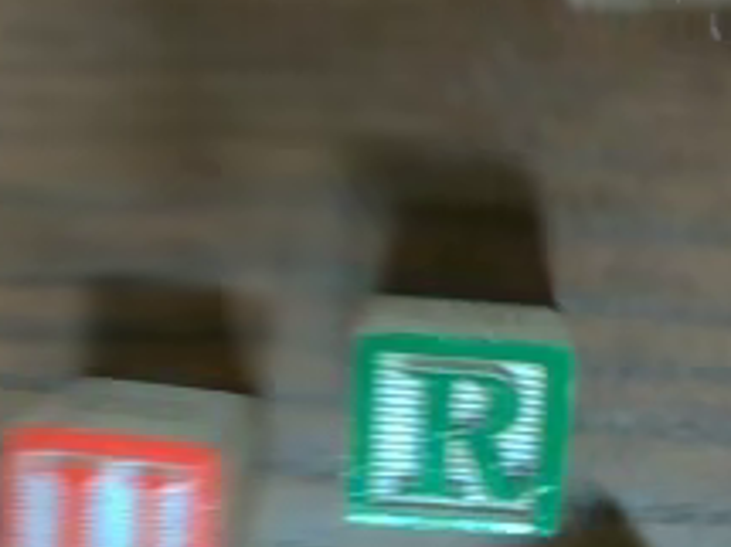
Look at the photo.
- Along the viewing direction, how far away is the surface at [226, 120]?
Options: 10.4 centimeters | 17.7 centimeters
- 17.7 centimeters
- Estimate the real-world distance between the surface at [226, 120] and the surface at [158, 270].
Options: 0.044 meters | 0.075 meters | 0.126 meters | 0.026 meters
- 0.026 meters
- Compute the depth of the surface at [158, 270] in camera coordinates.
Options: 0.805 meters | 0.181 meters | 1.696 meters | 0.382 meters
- 0.181 meters
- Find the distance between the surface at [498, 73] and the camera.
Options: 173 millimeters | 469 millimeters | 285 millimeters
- 173 millimeters
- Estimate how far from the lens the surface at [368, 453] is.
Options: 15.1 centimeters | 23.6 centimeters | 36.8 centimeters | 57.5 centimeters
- 15.1 centimeters
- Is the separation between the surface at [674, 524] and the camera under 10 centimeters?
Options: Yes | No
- No
